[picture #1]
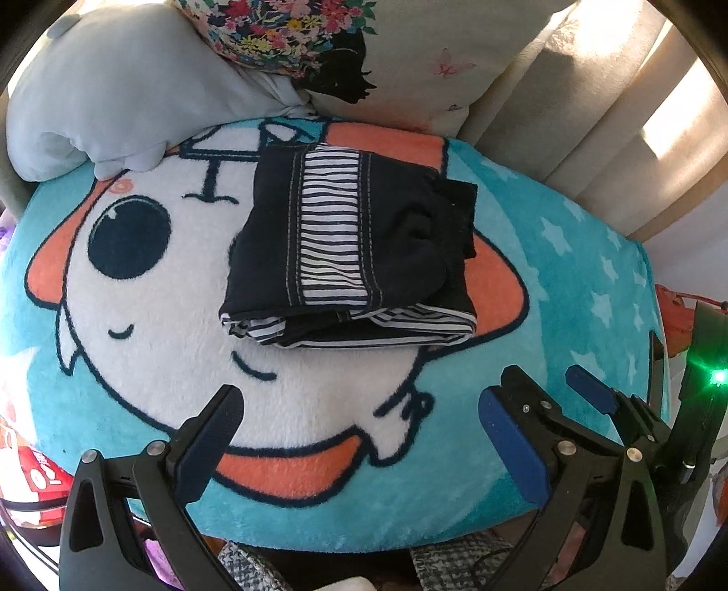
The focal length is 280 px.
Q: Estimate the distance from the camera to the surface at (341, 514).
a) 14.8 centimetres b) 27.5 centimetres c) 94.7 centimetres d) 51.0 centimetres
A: a
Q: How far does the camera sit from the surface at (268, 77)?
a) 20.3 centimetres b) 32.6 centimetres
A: a
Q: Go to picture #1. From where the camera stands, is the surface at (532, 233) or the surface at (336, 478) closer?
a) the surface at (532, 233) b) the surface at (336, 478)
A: b
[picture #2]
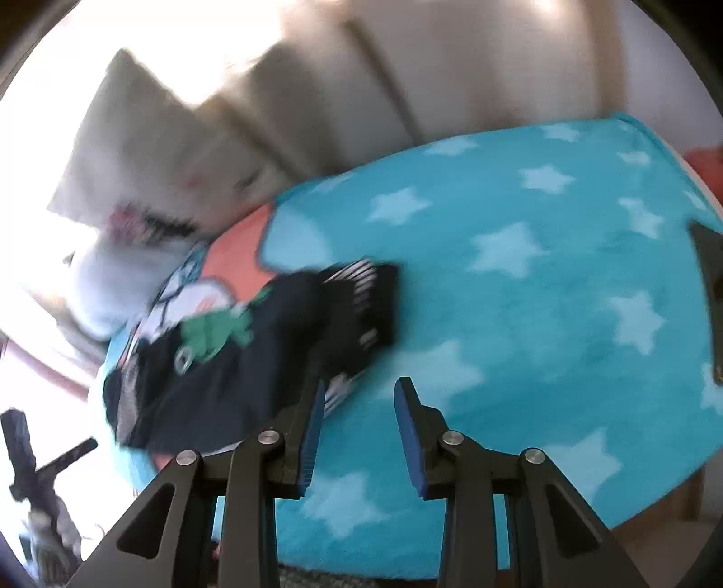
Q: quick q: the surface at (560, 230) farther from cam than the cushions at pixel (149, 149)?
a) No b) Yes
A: a
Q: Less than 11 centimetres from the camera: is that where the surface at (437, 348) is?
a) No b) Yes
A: a
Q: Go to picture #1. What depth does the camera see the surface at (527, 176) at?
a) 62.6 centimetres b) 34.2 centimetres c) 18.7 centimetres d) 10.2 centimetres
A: b
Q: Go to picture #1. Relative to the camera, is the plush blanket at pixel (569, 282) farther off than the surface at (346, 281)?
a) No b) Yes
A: b
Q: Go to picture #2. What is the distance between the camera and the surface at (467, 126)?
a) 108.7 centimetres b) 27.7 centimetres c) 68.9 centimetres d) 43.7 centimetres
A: b
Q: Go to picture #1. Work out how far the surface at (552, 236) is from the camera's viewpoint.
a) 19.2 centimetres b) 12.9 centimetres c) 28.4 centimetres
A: c
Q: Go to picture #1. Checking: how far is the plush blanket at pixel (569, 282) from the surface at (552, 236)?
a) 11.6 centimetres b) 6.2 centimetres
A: b
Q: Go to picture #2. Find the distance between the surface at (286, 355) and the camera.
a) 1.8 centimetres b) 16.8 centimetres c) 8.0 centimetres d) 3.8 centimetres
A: b
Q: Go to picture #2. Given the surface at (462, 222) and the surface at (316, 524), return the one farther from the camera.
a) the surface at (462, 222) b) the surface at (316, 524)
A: a
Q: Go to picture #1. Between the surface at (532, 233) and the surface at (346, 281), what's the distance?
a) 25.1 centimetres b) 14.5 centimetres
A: a
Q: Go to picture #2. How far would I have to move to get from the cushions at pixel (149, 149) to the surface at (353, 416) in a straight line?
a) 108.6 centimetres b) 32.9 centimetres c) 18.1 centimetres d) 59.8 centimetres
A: b
